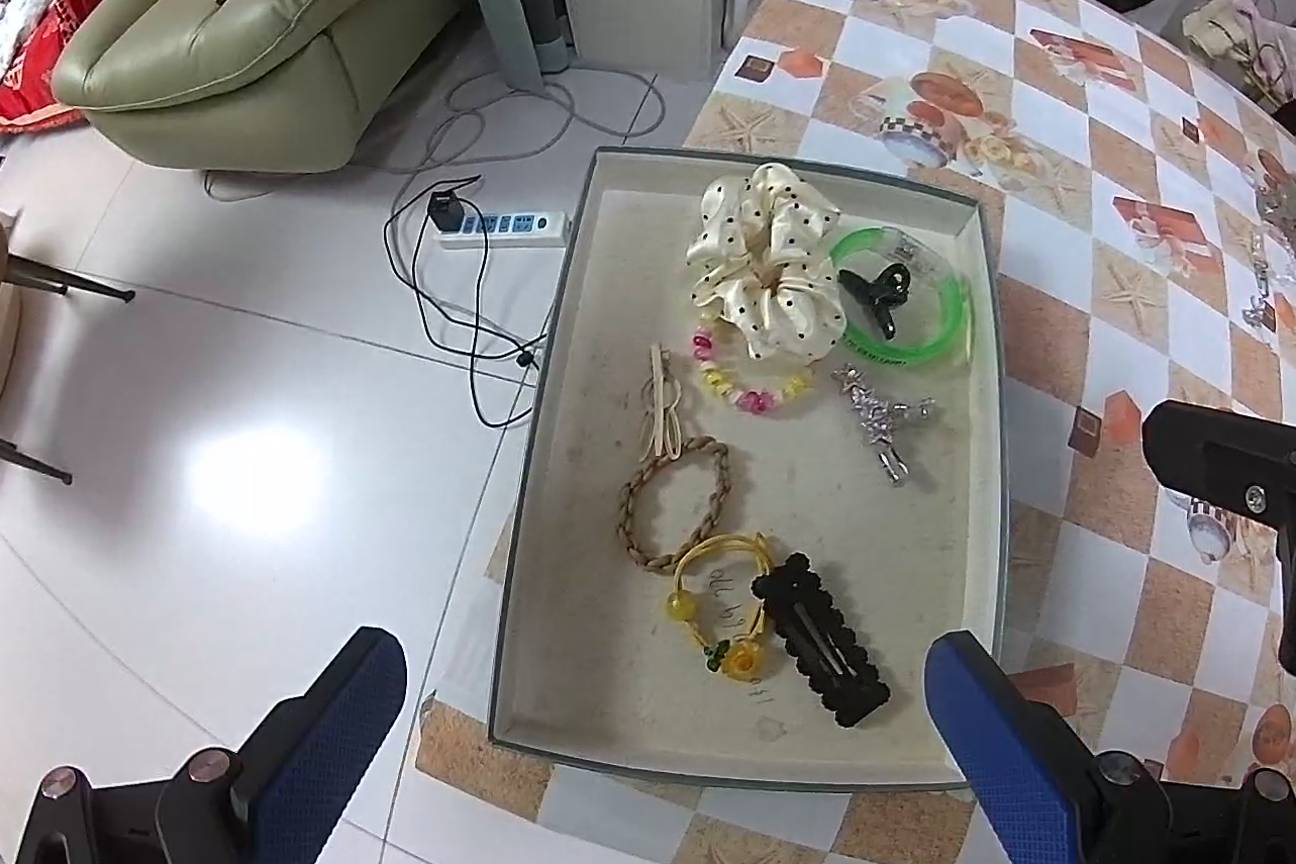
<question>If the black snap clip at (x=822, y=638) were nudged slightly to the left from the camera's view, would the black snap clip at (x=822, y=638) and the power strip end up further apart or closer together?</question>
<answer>closer together</answer>
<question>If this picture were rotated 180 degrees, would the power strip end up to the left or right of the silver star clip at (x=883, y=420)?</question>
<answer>right</answer>
